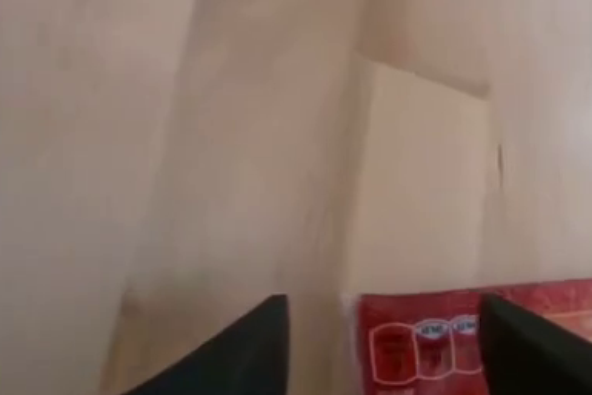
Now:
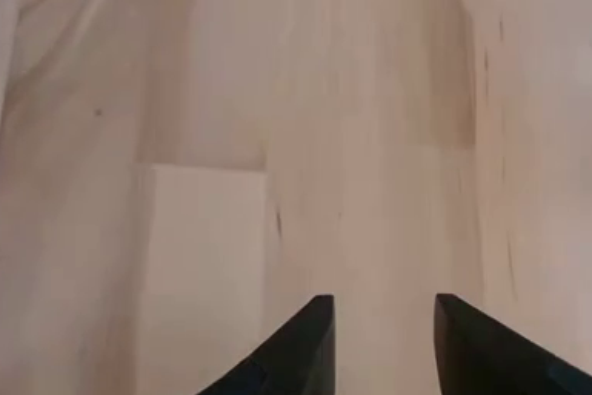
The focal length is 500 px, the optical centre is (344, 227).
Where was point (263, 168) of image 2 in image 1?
[485, 95]
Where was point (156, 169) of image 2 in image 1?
[375, 67]
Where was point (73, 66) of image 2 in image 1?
out of view
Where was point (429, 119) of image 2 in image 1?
out of view
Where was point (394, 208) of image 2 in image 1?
out of view
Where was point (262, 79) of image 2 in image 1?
out of view
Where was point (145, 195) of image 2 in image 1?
[361, 95]
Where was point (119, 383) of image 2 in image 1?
[319, 321]
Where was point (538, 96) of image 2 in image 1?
out of view
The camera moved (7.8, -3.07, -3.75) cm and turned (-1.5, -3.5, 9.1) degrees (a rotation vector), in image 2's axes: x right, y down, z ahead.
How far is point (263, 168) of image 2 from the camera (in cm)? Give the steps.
Same point in image 1: (485, 95)
Lens distortion: small
With the camera's turn undone = (485, 95) rotated by (1.5, 3.5, -9.1) degrees = (495, 55)
Shift in x = 495 - 263 = 232 px
Pixels from centre = 495 - 344 = 151 px
Depth = (focal length * move right - pixels from centre * move ahead) / shift = (500 * 7.8 - 151 * (-3.75)) / 232 = (3900 - (-566.25)) / 232 = 4466.25 / 232 = 19.3 cm
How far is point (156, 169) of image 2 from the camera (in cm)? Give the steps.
Same point in image 1: (375, 67)
Lens distortion: small
With the camera's turn undone = (375, 67) rotated by (1.5, 3.5, -9.1) degrees = (379, 46)
Shift in x = 379 - 156 = 223 px
Pixels from centre = 379 - 344 = 35 px
Depth = (focal length * move right - pixels from centre * move ahead) / shift = (500 * 7.8 - 35 * (-3.75)) / 223 = (3900 - (-131.25)) / 223 = 4031.25 / 223 = 18.1 cm
